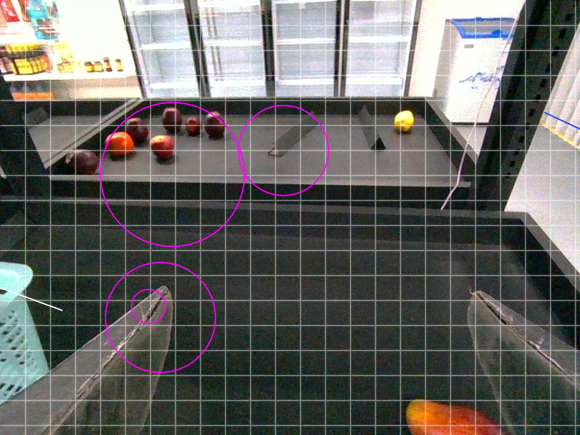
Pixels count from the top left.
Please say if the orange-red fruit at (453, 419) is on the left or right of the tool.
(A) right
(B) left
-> A
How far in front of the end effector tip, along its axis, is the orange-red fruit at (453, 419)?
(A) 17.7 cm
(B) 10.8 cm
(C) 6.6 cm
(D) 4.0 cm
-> A
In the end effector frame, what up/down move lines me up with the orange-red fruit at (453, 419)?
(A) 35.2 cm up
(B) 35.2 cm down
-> B
